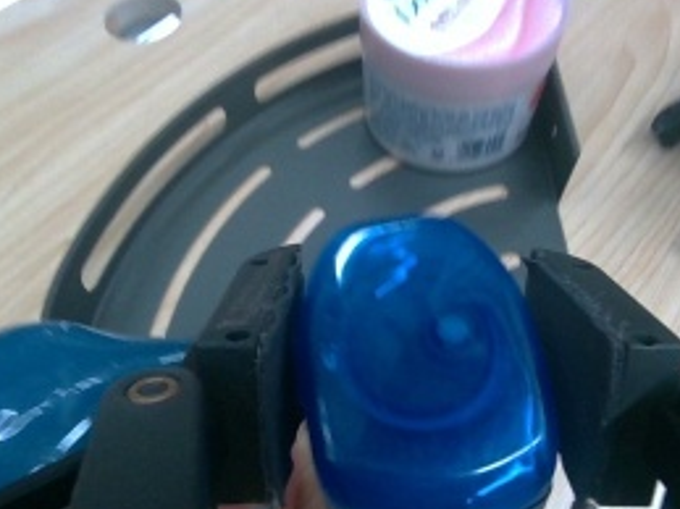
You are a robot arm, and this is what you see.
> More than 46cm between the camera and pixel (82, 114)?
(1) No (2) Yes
(1)
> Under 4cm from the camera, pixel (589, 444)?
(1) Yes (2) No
(2)
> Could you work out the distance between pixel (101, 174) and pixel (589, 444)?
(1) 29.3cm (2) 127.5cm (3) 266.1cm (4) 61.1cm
(1)
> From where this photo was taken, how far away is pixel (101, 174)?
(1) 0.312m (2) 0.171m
(1)
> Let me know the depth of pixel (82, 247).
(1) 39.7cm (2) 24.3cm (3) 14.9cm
(2)
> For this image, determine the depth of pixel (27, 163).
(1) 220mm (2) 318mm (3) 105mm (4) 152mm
(2)
